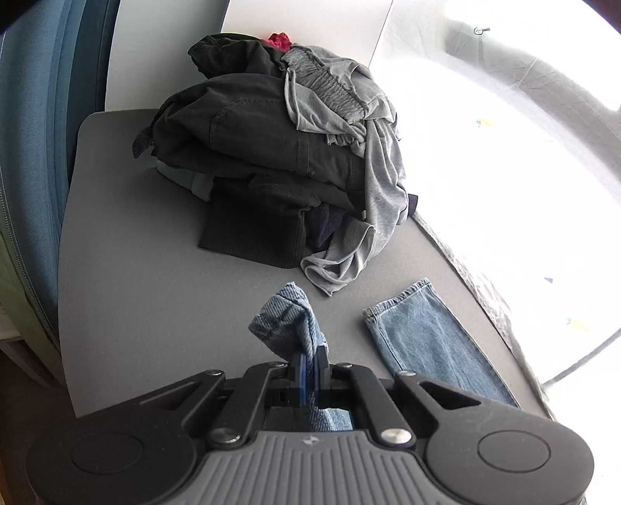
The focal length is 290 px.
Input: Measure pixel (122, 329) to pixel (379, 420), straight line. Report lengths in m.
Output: roughly 0.343 m
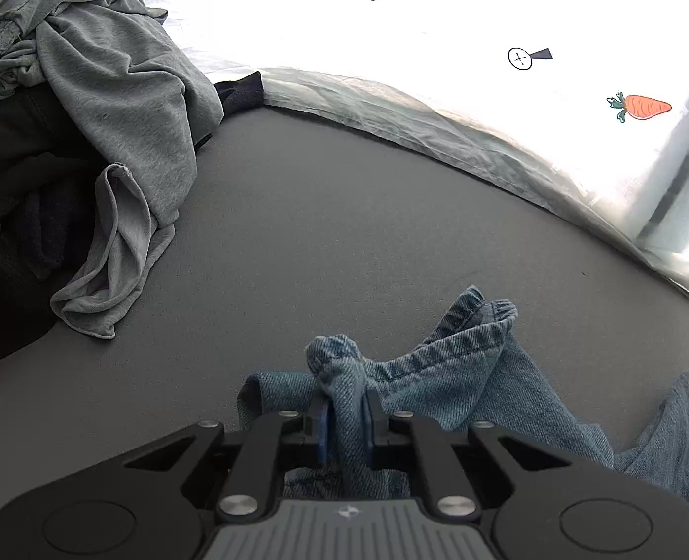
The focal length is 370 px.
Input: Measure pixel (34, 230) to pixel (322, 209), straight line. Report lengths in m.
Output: roughly 0.261 m
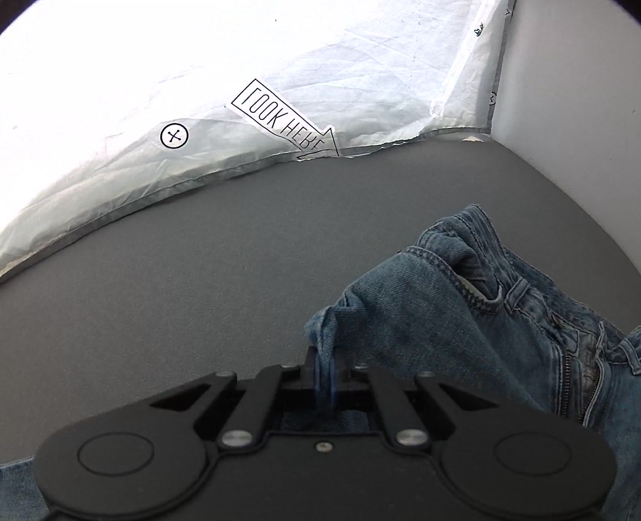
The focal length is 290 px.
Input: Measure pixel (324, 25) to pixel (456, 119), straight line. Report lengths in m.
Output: roughly 0.290 m
